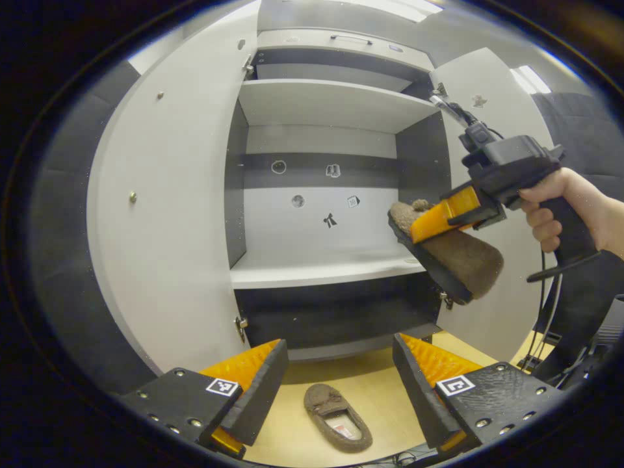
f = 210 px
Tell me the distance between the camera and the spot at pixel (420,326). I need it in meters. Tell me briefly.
About 0.415 metres.
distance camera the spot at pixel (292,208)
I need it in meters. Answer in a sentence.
The depth is 0.560 metres.
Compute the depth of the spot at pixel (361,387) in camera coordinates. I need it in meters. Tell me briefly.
Roughly 0.337 metres from the viewpoint.
